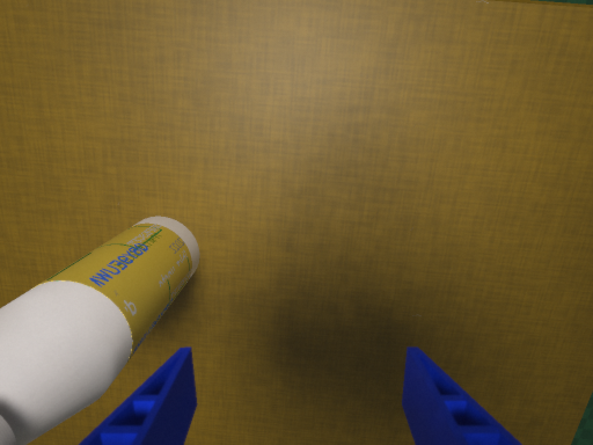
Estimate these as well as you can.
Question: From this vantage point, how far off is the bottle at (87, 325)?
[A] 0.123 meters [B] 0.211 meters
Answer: A

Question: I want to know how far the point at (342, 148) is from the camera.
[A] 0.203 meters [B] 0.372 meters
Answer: A

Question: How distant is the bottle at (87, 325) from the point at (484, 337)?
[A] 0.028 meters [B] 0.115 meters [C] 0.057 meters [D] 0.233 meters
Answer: D

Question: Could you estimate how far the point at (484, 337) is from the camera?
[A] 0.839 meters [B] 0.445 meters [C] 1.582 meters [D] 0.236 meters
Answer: D

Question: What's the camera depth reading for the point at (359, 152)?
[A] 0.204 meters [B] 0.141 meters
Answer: A

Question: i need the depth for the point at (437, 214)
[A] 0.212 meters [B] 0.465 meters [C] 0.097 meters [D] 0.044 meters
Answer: A

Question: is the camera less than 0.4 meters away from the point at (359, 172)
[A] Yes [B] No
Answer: A

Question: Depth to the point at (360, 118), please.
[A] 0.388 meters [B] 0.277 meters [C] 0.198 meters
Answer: C

